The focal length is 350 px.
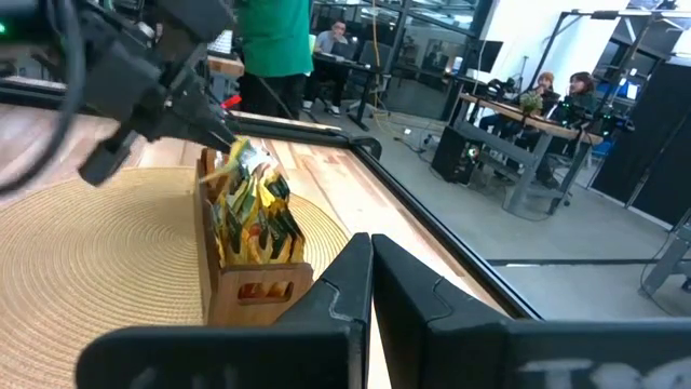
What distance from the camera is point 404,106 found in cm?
527.6

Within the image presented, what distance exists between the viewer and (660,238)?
3.633 m

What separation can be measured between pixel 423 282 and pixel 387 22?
5.154 metres

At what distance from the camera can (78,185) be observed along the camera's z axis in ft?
1.337

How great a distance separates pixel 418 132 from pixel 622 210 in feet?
8.919

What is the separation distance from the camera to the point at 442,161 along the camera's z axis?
3643 millimetres

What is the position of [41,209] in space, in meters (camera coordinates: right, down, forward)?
(-0.307, 0.017, 0.353)

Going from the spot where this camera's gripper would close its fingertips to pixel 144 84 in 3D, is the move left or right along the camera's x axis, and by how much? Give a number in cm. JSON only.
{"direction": "left", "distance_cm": 15.0}

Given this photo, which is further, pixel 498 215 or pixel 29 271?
pixel 498 215

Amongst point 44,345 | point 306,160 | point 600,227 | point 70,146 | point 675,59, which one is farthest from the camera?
point 675,59

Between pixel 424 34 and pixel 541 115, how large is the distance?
2.300 meters

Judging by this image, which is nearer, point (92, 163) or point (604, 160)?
point (92, 163)

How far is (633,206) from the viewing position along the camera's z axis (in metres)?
4.238

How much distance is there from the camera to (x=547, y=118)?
126.63 inches

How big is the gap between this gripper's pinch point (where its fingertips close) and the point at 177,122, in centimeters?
25.8

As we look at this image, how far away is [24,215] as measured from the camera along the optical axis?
339mm

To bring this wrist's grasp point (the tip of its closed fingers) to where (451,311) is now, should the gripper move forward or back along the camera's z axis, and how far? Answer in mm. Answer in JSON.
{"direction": "back", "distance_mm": 48}

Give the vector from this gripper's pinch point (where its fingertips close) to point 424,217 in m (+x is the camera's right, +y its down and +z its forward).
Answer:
(0.116, 0.021, 0.436)

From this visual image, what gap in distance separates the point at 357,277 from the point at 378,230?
1.382 feet

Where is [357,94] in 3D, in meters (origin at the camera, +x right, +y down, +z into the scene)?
(0.207, -1.376, 4.947)

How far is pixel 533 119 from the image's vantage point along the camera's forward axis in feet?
9.863

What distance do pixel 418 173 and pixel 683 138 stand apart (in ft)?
9.939

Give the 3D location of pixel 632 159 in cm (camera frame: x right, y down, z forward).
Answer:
(352.8, -40.1, 423.2)

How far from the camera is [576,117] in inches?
124.20

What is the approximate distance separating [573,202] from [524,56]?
6.296 feet

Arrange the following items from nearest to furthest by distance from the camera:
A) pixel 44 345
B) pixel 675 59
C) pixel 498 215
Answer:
pixel 44 345
pixel 498 215
pixel 675 59

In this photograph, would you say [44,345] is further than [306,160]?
No
